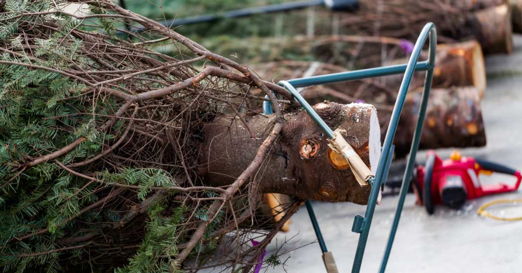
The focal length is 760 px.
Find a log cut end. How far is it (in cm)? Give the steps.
Location: (495, 28)
Opposite edges: (491, 7), (498, 52)
Span in pixels = √((498 − 491)² + (52 − 7)²) = 46 px
True span ≈ 17.0 cm
Depth = focal length × true span / span in pixels = 760 × 17.0 / 46 = 280.9 cm
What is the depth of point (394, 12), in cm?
292.2
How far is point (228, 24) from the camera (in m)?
3.067
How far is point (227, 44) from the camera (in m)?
2.728
